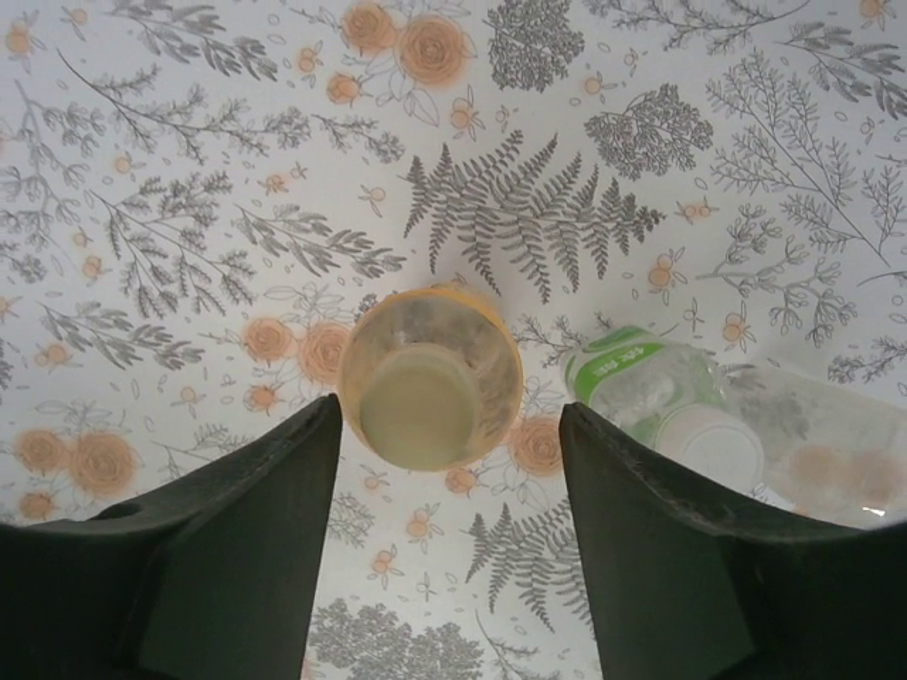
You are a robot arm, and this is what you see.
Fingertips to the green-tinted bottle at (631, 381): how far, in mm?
approximately 124 millimetres
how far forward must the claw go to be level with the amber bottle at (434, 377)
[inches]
approximately 0.5 inches
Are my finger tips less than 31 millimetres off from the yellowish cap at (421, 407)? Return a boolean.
true
